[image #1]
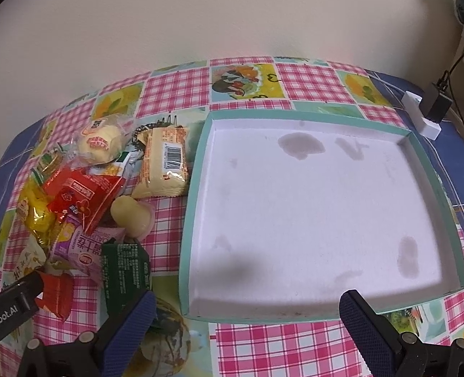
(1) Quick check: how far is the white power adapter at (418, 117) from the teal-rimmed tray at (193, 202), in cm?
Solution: 41.5 cm.
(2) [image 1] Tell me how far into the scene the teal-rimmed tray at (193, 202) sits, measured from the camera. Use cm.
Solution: 19.9 cm.
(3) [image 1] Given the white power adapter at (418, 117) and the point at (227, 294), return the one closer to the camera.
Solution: The point at (227, 294).
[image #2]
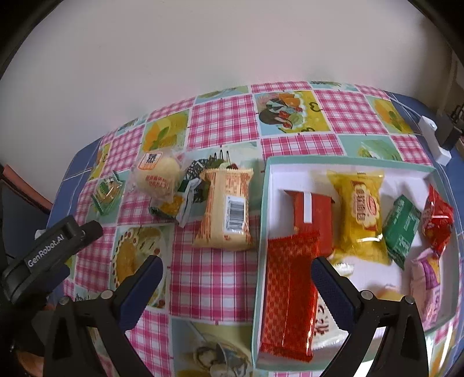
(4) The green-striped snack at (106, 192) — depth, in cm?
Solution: 27.0 cm.
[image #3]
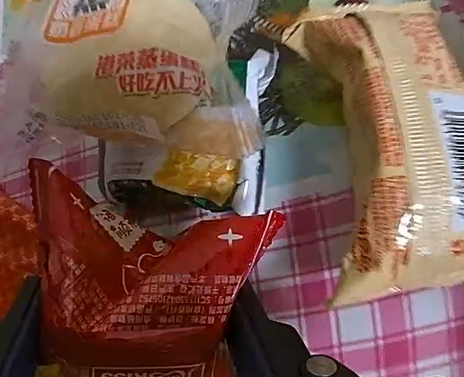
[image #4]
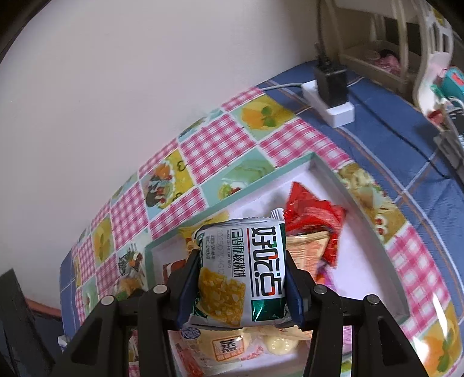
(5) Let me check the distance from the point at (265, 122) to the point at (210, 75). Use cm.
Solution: 16.8 cm.
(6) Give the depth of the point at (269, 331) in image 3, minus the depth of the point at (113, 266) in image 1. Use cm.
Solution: -6.3 cm.
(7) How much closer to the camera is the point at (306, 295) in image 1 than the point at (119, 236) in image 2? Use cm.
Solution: 8.0 cm.
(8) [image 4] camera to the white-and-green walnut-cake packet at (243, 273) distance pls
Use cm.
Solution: 8.5 cm.
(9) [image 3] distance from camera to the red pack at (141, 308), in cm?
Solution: 9.1 cm.
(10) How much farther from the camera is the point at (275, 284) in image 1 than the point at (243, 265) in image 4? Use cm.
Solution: 8.4 cm.
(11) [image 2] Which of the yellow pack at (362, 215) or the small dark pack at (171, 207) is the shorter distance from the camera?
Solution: The yellow pack.
